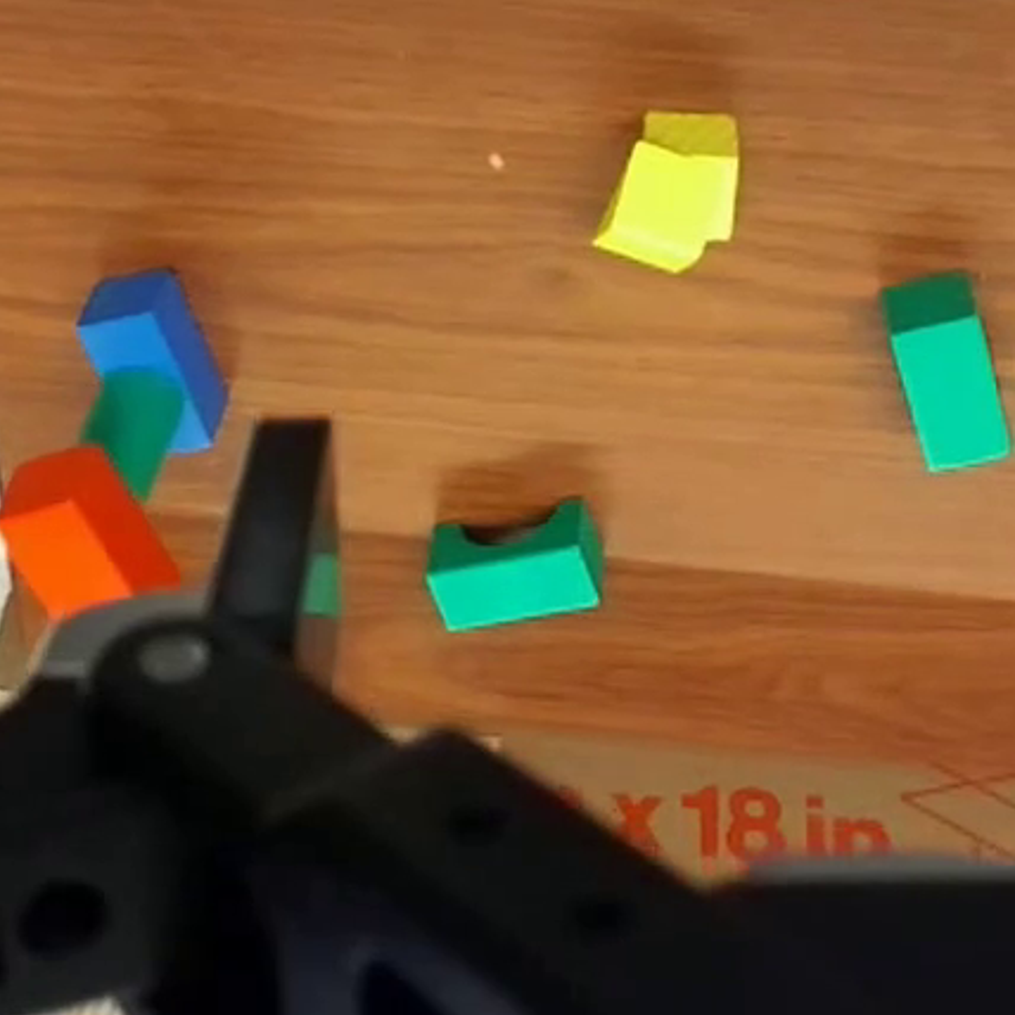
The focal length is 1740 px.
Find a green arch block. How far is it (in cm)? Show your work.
Location: (518, 567)
Edges: (425, 584), (604, 549)
Apparent size = sqrt((604 - 425)^2 + (584 - 549)^2) = 182 px
Actual size: about 6.8 cm
Depth = focal length * actual size / apparent size = 1740 * 6.8 / 182 = 65.0 cm
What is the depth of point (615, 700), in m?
0.699
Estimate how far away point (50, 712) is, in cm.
11.4
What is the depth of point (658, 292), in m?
0.595
